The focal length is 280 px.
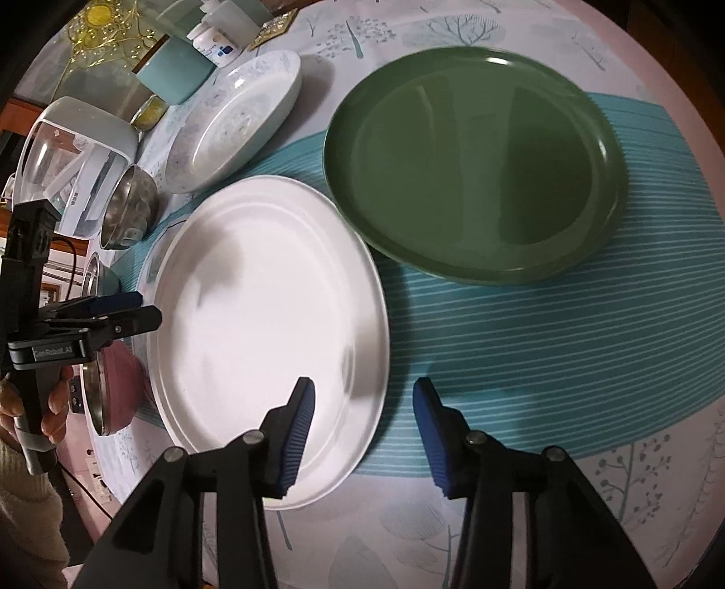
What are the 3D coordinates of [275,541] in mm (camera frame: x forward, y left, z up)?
(156, 71, -183)

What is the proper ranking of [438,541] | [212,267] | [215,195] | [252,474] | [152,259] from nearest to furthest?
1. [252,474]
2. [438,541]
3. [215,195]
4. [212,267]
5. [152,259]

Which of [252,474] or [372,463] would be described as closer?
[252,474]

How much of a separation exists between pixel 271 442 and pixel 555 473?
0.089m

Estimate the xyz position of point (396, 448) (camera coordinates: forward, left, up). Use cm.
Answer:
(13.5, -1.7, -7.3)

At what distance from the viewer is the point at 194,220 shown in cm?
19.1

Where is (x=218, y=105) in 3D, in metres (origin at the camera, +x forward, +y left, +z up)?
(0.226, 0.172, 0.245)

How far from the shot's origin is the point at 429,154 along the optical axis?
0.465 feet

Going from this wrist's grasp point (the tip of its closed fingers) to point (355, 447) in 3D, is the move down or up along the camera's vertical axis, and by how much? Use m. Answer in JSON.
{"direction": "down", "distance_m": 0.031}

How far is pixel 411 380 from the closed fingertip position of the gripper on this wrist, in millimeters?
24

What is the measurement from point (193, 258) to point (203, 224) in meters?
0.036

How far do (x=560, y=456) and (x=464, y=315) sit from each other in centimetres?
8.2

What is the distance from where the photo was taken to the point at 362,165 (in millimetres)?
155

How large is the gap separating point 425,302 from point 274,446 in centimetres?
9.7

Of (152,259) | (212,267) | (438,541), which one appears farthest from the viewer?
(152,259)

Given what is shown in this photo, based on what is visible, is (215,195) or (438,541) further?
(215,195)

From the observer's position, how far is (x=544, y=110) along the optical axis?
4.28 inches

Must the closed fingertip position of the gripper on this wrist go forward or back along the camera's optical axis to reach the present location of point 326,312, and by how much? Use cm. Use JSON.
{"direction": "forward", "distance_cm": 2.3}

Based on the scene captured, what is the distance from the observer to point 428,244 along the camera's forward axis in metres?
0.138

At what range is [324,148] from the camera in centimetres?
14.9

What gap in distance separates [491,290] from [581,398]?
75mm

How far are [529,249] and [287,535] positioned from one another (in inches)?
9.72

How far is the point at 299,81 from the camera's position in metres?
0.166

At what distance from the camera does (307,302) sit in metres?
0.159

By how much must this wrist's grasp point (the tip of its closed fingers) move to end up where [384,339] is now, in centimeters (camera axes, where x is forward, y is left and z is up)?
(0.2, -0.9, 2.4)

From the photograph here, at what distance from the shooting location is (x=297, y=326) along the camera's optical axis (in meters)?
0.161

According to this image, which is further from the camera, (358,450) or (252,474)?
(358,450)
